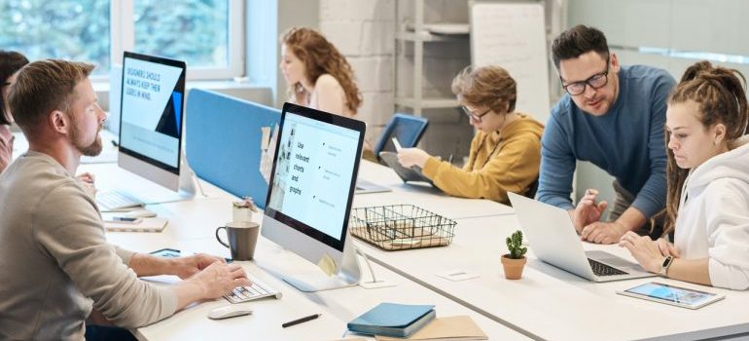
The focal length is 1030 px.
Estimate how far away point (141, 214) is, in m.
3.094
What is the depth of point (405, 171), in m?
3.646
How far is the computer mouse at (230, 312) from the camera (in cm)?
209.4
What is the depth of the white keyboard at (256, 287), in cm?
224.6
